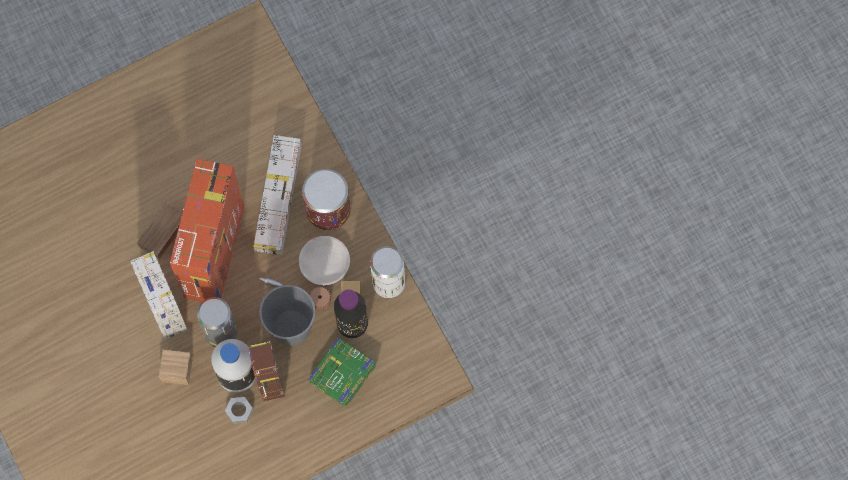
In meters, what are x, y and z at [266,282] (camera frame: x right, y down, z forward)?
(-0.257, 0.069, 4.381)

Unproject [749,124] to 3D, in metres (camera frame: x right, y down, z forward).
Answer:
(0.617, -0.219, 5.096)

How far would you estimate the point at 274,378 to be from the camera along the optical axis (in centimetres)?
420.4

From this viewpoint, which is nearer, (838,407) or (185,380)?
(185,380)

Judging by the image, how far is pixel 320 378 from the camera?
14.168 ft

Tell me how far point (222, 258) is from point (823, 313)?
4.173ft

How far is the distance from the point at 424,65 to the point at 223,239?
979 millimetres

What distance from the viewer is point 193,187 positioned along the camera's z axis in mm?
4205

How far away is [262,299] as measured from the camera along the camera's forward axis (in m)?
4.384

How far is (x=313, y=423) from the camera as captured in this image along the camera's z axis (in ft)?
14.198

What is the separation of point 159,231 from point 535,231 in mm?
915

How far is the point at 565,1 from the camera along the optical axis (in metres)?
5.168

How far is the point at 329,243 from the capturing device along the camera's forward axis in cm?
440.0

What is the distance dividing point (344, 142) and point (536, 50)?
409mm

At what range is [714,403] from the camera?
194.90 inches

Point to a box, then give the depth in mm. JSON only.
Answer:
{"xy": [207, 231], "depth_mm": 4185}
